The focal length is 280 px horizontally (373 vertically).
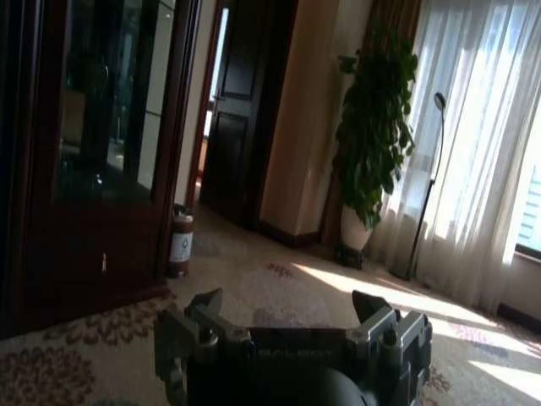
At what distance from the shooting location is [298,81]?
254.7cm

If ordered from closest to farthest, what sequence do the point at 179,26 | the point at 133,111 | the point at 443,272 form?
the point at 179,26 → the point at 133,111 → the point at 443,272

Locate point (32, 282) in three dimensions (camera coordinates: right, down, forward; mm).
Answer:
(-785, 188, 884)

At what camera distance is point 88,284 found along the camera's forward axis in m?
1.027

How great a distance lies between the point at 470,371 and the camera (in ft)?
4.874

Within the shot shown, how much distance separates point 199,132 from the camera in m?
1.890

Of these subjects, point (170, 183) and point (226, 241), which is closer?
point (170, 183)

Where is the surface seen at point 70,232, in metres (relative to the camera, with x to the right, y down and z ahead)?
(-0.708, 0.071, 0.946)

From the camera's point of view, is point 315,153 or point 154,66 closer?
point 154,66

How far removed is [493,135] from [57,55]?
3233mm

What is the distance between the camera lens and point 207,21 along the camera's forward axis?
1.768 metres

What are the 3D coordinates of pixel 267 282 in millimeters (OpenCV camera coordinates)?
(-41, 367, 1746)

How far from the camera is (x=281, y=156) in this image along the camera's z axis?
263.1 centimetres

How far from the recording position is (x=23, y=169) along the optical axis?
80.6 cm

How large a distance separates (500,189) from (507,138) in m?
0.354

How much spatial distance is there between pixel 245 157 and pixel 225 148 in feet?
1.030

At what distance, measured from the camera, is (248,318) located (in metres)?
1.325

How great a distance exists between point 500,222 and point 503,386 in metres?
1.503

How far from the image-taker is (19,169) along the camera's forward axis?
0.800 metres

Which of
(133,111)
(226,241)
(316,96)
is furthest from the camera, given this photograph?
(316,96)

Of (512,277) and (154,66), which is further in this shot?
(512,277)

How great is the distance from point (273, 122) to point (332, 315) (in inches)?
59.76

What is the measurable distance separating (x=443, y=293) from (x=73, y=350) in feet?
9.700
